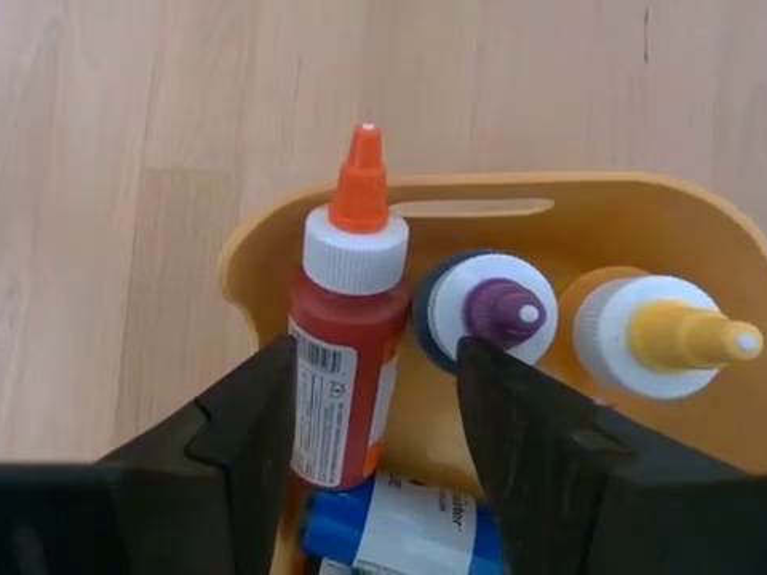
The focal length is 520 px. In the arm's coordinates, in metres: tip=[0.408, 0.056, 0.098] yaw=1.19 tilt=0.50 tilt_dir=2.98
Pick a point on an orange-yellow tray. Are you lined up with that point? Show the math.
Orange-yellow tray: pixel (708, 208)
Spot straight below the gripper: (376, 368)
Error right in the picture ≈ 0.087 m
Error up in the picture ≈ 0.042 m
Picture right, in the arm's axes = (cos(yaw), sin(yaw)) = (cos(1.19), sin(1.19)) = (0.372, 0.928)
Picture up, in the arm's axes = (-sin(yaw), cos(yaw)) = (-0.928, 0.372)
Move = error right · picture right + error up · picture up = 0.087 · (0.372, 0.928) + 0.042 · (-0.928, 0.372) = (-0.007, 0.096) m
Target = tip + move = (0.408, 0.056) + (-0.007, 0.096) = (0.401, 0.152) m
Length of the move = √((-0.007)² + 0.096²) = 0.096 m
Lined up (within 0.02 m)? 0.096 ≥ 0.02, so no
